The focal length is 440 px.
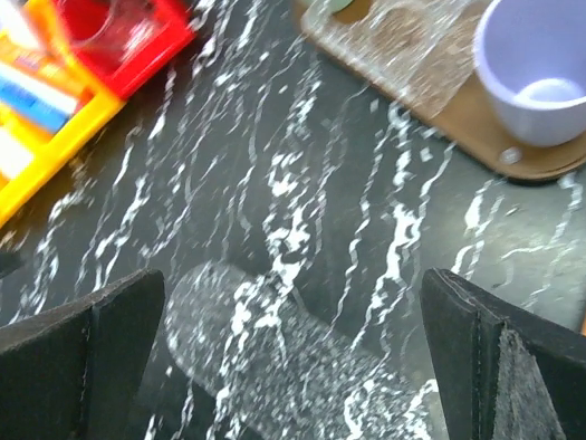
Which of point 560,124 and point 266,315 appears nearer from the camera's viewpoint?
point 560,124

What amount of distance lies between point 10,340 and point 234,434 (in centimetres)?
37.8

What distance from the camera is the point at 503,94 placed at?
225mm

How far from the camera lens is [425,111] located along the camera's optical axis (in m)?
0.346

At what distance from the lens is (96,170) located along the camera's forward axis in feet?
1.858

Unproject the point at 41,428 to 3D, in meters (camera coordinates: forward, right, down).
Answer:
(0.081, -0.046, 0.038)

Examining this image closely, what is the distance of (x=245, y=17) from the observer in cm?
48.9

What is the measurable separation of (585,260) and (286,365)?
0.259 metres

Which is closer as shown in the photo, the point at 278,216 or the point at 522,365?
the point at 522,365

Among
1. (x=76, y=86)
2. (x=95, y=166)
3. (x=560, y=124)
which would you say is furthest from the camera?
(x=95, y=166)

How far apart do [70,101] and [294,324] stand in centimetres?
38.8

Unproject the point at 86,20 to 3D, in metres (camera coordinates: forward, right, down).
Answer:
(0.519, -0.238, -0.230)

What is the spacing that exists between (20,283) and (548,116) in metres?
0.645

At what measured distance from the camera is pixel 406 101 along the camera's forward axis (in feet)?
1.170

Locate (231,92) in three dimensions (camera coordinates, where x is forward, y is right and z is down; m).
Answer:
(0.482, -0.066, -0.139)

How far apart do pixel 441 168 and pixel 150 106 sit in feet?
1.171

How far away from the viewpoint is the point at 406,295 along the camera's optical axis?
0.359m

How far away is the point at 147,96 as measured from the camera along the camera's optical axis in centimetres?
54.3

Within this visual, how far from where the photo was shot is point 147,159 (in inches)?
20.72

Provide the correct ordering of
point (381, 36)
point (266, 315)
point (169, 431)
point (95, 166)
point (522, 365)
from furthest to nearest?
point (95, 166) → point (169, 431) → point (266, 315) → point (381, 36) → point (522, 365)

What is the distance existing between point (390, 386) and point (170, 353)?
237 millimetres

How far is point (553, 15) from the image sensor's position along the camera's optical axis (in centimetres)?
24.1

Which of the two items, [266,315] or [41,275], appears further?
[41,275]
